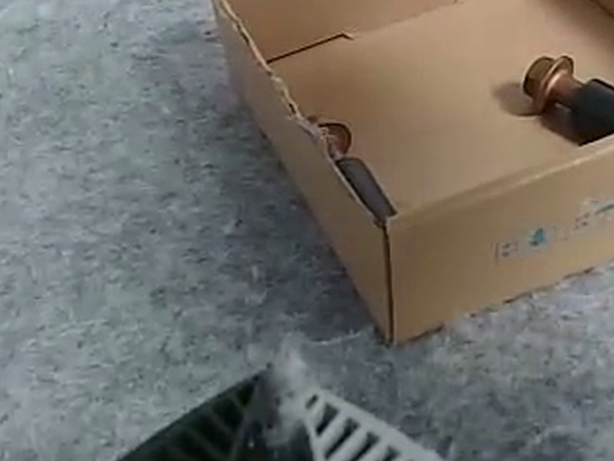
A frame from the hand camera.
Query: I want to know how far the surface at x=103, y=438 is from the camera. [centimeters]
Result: Its depth is about 23.3 cm.
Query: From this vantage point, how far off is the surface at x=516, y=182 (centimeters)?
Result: Its depth is about 21.5 cm.
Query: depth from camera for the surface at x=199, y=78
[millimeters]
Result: The depth is 344 mm.
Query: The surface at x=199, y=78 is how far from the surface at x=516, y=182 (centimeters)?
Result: 16.6 cm or so.
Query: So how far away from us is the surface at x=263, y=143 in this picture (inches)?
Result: Looks like 12.3 in.
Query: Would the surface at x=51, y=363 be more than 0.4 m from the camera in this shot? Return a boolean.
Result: False
